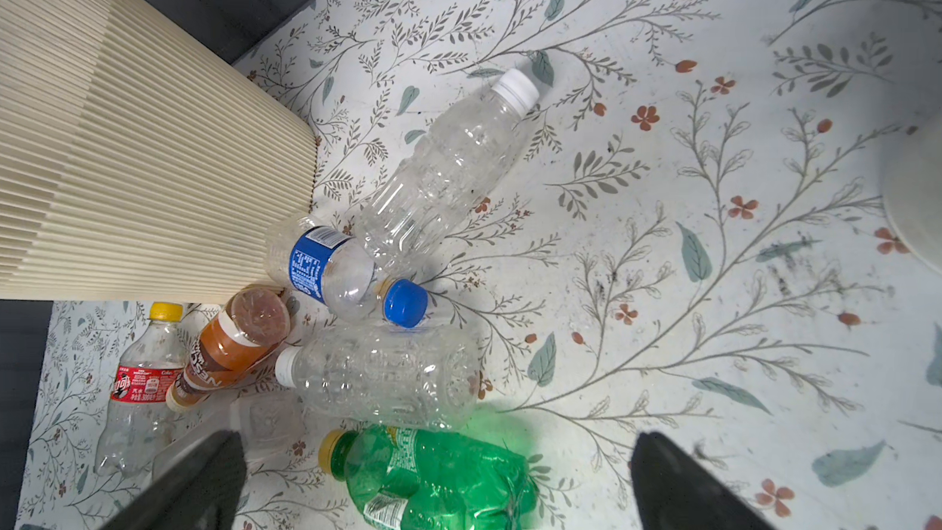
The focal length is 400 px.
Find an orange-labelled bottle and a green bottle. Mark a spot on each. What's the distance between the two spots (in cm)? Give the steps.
Orange-labelled bottle: at (242, 336), depth ≈ 33.3 cm
Green bottle: at (445, 490), depth ≈ 23.8 cm
Gap across the image ≈ 17.7 cm
Depth gap = 33.3 - 23.8 = 9.5 cm
Straight-line distance = √(gap across the image² + depth gap²) = √(17.7² + 9.5²) = 20.1 cm
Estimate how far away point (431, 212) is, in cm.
27.8
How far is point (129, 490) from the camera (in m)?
0.451
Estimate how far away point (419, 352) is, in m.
0.249
